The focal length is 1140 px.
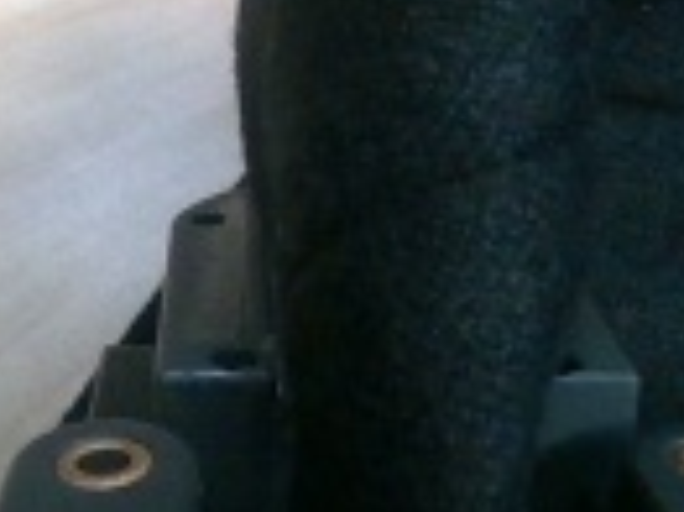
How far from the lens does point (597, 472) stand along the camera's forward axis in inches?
3.33

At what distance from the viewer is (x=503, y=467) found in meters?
0.076

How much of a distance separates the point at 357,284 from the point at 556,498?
0.023 m

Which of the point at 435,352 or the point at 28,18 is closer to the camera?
the point at 435,352

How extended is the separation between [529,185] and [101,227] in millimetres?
171

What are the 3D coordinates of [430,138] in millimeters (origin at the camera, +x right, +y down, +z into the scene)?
(6, -8, 78)

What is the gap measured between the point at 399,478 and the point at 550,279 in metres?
0.017

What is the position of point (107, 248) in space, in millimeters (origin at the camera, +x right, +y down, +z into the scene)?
(-50, -2, 235)

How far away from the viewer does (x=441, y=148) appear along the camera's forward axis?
0.078 m

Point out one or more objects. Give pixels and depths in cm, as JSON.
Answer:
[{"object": "black cloth", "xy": [415, 410], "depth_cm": 7.6}]

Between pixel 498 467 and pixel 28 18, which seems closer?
pixel 498 467

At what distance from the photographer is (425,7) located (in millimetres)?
79

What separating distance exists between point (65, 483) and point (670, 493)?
0.127ft

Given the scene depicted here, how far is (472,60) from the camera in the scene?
0.078m

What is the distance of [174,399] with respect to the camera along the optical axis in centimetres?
8.3

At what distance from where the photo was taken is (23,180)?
235mm

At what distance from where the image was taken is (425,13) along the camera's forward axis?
7.9 centimetres
